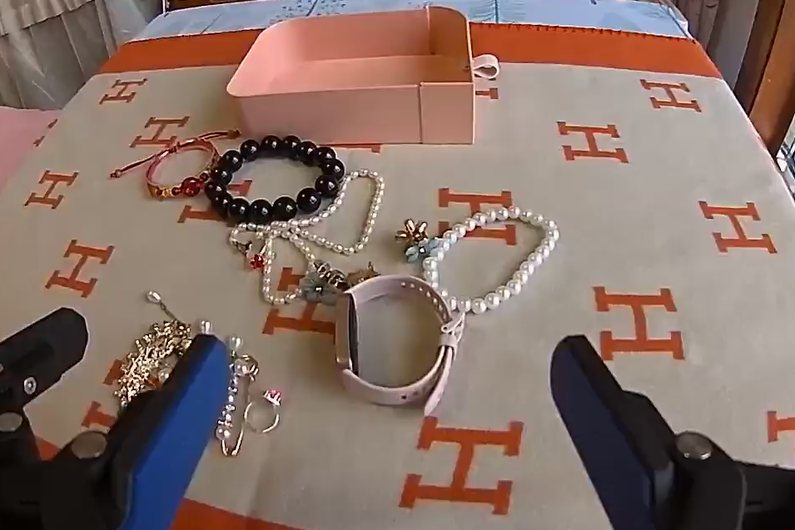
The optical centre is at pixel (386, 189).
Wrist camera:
- Provide the 3D position vector of the jewelry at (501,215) in the camera's frame, axes x right, y down, z forward, in centimetres.
= (6.6, 0.6, 29.7)
- Measured from the camera, what are the coordinates of the pink watch along x right, y down, z forward? Please use centimetres.
= (-1.7, 4.8, 25.7)
